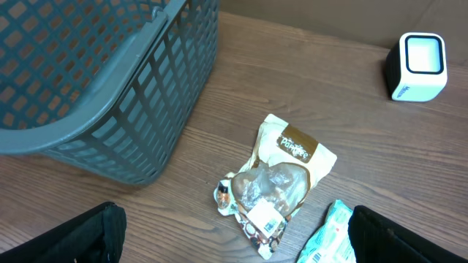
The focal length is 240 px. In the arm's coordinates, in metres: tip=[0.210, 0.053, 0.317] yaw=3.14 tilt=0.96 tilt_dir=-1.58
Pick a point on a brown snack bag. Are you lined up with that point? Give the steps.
Brown snack bag: at (260, 193)
Going straight down, the gripper lands at: (232, 251)
Error right in the image ~ 0.046 m
Error up in the image ~ 0.084 m
Image right, in the arm's axes = (cos(yaw), sin(yaw)) = (cos(3.14), sin(3.14)) = (-1.000, 0.002)
Image up, in the arm's axes = (-sin(yaw), cos(yaw)) = (-0.002, -1.000)
Move = error right * image right + error up * image up = 0.046 * (-1.000, 0.002) + 0.084 * (-0.002, -1.000) = (-0.046, -0.084) m
New position = tip + move = (0.210, 0.053) + (-0.046, -0.084) = (0.164, -0.031) m
Distance to move = sqrt((-0.046)**2 + (-0.084)**2) = 0.096 m
Lined up (within 0.02 m)? 0.096 >= 0.02, so no
